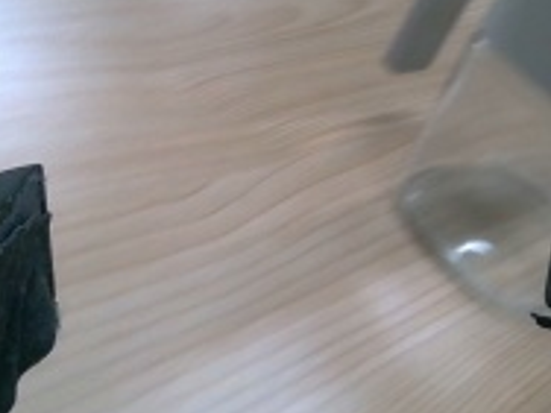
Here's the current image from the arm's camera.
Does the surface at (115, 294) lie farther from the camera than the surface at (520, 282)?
No.
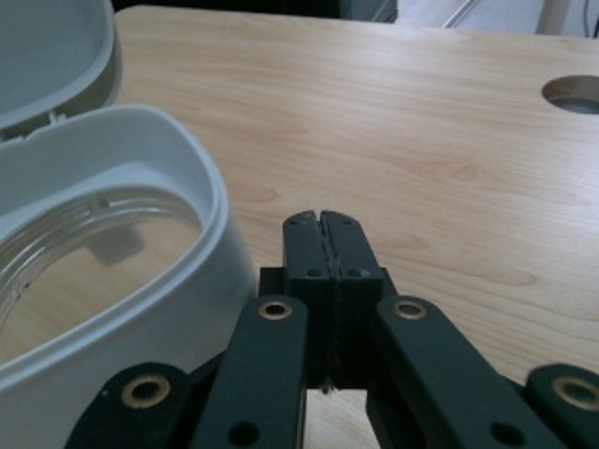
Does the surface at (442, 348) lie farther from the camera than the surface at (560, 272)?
No.
